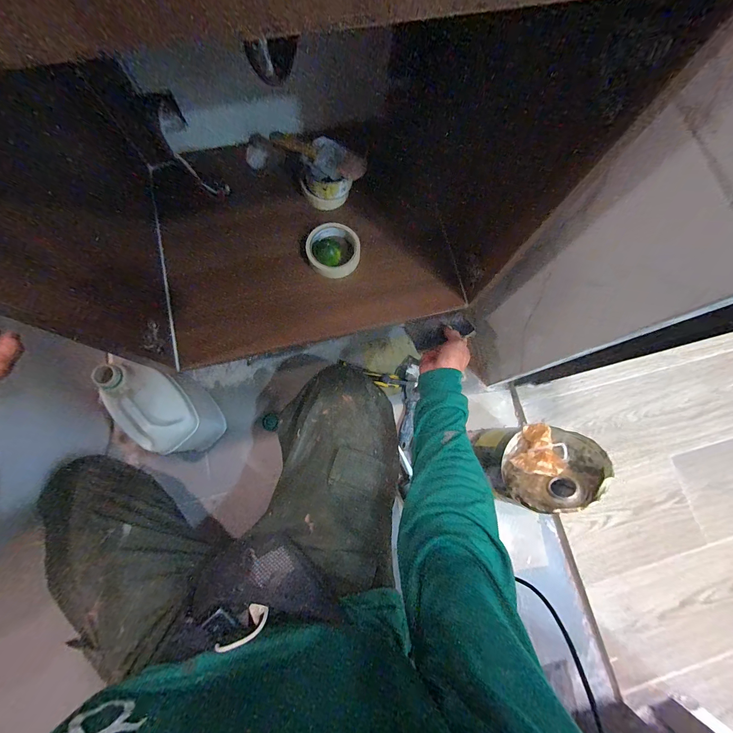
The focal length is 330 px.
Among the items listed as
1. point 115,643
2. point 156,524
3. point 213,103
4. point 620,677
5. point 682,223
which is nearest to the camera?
point 682,223

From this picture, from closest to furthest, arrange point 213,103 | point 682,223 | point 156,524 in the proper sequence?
1. point 682,223
2. point 156,524
3. point 213,103

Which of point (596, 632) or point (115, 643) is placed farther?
point (596, 632)

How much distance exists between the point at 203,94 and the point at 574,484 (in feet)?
2.843

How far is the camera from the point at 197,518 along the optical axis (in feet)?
2.214

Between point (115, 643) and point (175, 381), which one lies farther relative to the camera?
point (175, 381)

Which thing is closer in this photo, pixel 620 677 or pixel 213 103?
pixel 213 103

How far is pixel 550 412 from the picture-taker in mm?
781

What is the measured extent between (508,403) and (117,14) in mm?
937

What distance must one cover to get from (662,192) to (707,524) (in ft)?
2.623

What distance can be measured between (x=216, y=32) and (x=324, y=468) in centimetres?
69.4

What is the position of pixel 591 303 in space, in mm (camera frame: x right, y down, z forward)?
(309, -86, 447)

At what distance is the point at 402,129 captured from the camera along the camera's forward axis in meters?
0.525

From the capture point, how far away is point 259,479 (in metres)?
0.733

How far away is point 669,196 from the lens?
0.322 meters

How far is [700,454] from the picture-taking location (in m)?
0.749

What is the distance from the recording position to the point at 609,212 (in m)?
0.387

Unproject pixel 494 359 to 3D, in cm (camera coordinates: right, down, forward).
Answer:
(28.6, -1.5, 72.8)

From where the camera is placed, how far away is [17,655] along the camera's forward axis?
0.610 metres

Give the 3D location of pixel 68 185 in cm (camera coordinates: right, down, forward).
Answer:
(-33.8, -20.5, 37.0)

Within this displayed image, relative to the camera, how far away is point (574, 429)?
770mm

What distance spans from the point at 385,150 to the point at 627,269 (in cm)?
40.3

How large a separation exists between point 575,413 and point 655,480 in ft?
0.723
